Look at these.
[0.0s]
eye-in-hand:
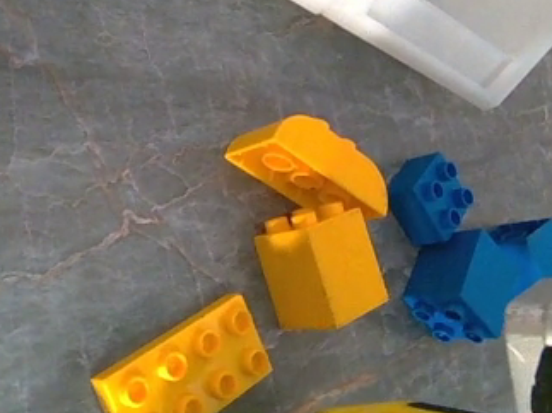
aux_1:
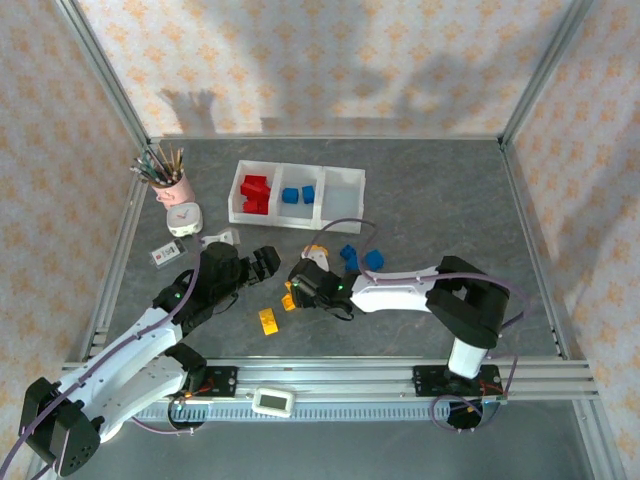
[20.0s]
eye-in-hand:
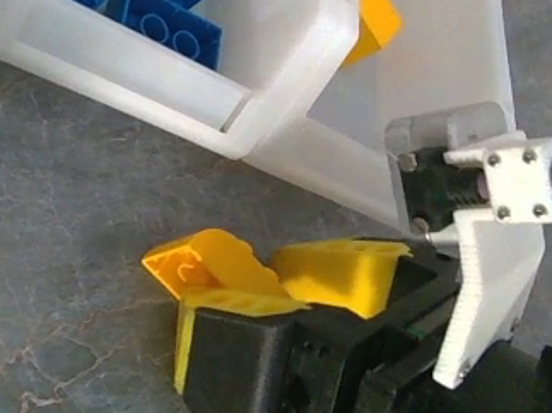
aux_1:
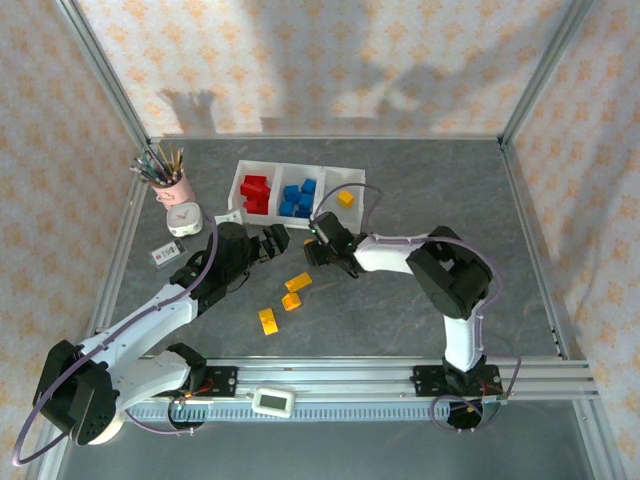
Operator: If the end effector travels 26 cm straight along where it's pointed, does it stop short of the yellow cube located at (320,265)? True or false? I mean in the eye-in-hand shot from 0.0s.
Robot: False
